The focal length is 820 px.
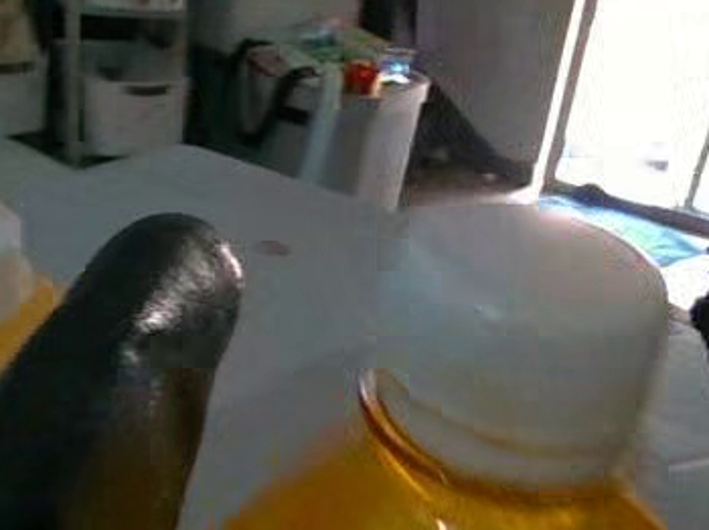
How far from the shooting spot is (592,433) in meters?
0.07

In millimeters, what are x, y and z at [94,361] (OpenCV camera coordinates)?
(-21, 8, 70)

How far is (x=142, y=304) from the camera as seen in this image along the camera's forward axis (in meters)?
0.08

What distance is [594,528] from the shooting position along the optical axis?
0.08m

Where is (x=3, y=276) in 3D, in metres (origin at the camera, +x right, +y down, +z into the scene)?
(-0.058, 0.002, 0.141)

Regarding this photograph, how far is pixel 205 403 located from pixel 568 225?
0.138 ft

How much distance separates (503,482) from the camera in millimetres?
77

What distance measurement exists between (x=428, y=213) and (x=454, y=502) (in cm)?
2.8

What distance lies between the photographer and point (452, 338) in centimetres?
7.3

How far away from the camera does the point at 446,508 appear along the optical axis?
0.08 m

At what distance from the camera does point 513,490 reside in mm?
78

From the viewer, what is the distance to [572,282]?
0.07m

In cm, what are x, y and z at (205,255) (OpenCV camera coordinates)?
(-1.6, -0.1, 9.3)

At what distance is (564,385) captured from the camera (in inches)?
2.82
